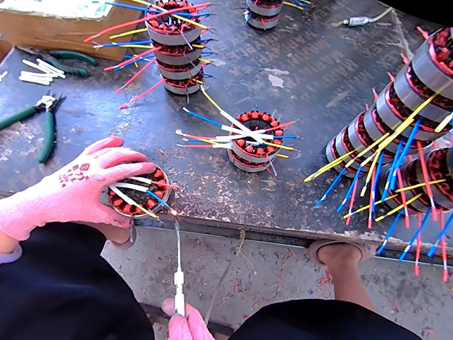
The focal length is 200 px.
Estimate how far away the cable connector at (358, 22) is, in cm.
55.8
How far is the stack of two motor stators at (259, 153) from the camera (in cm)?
35.6
